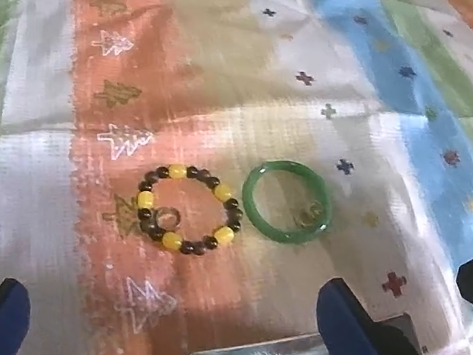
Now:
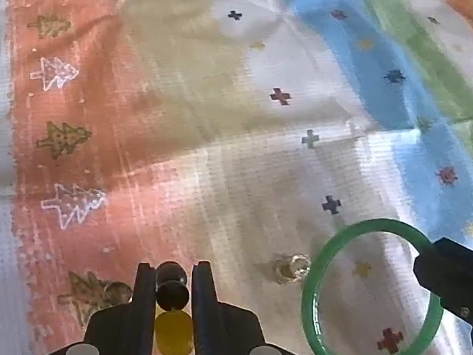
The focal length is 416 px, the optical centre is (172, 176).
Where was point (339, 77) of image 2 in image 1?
[357, 68]
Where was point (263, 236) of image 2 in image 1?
[284, 184]
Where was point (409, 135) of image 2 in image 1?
[417, 119]
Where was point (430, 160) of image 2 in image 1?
[436, 143]
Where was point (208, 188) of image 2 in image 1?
[240, 140]
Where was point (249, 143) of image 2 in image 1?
[275, 108]
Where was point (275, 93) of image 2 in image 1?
[300, 75]
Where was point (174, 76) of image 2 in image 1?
[215, 54]
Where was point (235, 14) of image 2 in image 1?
[269, 12]
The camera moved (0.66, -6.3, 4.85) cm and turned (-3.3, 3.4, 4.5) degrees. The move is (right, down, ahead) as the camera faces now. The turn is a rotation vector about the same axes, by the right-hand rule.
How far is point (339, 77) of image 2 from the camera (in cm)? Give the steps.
Same point in image 1: (357, 68)
Lens distortion: too large to triangulate
Depth ≈ 38.3 cm
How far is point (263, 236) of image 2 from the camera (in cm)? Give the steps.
Same point in image 1: (284, 184)
Lens distortion: small
With the camera's turn undone = (284, 184) rotated by (3.3, -3.4, -4.5) degrees = (257, 152)
Disparity in y = 152 − 236 = -84 px
Pixels from centre = 152 − 176 = -24 px
Depth = (focal length × move down − pixels from centre × move ahead) ÷ disparity = (416 × (-6.3) − (-24) × 4.85) ÷ (-84) = (-2620.8 − (-116.4)) ÷ (-84) = -2504.4 ÷ (-84) = 29.8 cm
